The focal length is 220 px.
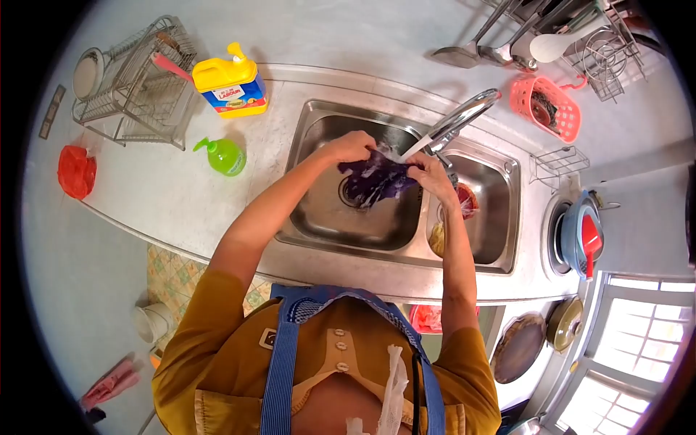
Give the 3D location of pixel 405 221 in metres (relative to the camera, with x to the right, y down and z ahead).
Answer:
(0.133, 0.020, 0.719)

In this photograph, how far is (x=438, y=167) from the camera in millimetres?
407

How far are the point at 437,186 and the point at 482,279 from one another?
1.259 feet

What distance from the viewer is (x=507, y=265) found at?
0.631 meters

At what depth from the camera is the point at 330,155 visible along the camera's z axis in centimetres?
34.5

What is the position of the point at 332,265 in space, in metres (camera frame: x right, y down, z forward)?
(-0.077, 0.121, 0.533)

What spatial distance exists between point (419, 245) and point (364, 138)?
360mm

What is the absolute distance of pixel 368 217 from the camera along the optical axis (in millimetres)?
794

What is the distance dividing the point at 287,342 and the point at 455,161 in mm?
820

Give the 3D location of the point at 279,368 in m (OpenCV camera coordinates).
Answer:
(-0.076, 0.138, 0.156)

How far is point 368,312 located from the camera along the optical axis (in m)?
0.296

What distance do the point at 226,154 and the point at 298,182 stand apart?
26.1 cm

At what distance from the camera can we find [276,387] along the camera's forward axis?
0.135 metres

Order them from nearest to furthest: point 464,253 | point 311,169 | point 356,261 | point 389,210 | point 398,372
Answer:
point 398,372 < point 311,169 < point 464,253 < point 356,261 < point 389,210

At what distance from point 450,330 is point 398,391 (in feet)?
0.667

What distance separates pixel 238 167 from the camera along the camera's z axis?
482 mm

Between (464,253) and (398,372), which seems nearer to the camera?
(398,372)

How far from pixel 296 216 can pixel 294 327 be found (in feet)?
1.655

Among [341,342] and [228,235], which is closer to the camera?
[341,342]

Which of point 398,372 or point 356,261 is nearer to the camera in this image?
point 398,372

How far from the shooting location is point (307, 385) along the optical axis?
0.146 meters

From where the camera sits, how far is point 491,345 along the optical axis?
628 millimetres

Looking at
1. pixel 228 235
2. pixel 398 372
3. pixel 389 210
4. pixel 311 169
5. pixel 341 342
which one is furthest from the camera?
pixel 389 210
